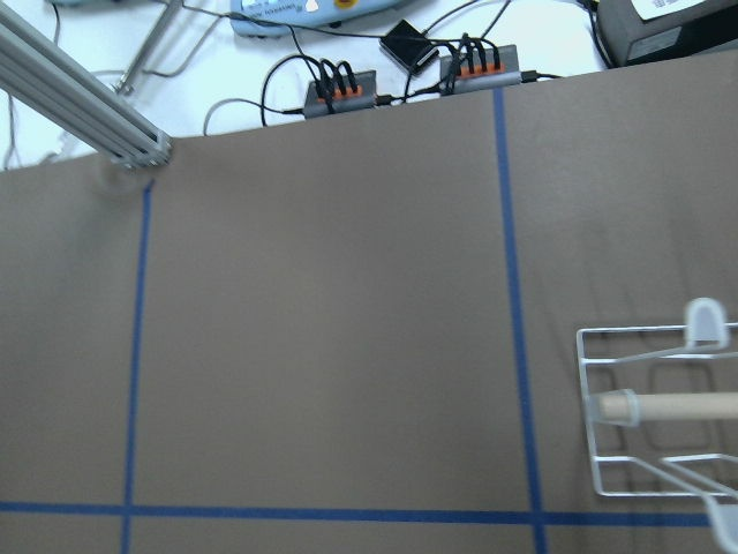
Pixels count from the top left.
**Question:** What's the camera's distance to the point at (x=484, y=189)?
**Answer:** approx. 51.4 cm

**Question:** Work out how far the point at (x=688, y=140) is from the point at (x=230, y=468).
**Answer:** approx. 52.1 cm

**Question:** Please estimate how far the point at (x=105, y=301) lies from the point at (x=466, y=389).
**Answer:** approx. 40.8 cm

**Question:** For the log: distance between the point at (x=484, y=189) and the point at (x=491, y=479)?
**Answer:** approx. 26.3 cm

